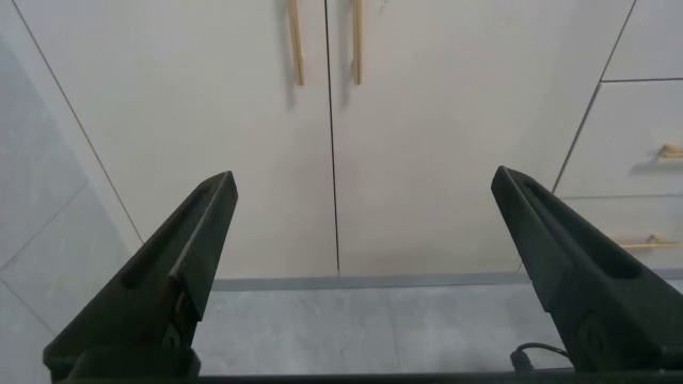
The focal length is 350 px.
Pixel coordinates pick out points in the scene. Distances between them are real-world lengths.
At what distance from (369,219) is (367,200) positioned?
5.0cm

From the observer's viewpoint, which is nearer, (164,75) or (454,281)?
(164,75)

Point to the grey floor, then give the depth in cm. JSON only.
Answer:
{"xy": [363, 320], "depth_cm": 82.3}

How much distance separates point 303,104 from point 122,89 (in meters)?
0.277

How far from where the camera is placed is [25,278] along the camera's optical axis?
0.493 metres

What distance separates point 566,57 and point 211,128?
1.827ft

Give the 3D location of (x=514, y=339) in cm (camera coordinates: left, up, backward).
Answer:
(-39.2, -31.5, -77.2)

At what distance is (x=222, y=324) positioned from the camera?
825 millimetres

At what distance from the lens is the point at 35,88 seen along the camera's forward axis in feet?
1.671

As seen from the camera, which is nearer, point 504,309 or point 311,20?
point 311,20

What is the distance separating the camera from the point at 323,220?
692 millimetres

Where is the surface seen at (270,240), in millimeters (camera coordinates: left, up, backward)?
(149, -84, -722)

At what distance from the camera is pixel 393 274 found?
803 mm

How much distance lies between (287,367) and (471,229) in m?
0.490

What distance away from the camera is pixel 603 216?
2.336 ft

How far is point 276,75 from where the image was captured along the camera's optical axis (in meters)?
0.510

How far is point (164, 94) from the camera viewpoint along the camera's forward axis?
523mm

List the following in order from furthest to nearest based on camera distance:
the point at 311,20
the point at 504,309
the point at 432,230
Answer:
the point at 504,309 > the point at 432,230 > the point at 311,20

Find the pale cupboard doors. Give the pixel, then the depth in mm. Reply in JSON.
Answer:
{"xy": [459, 160], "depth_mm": 610}
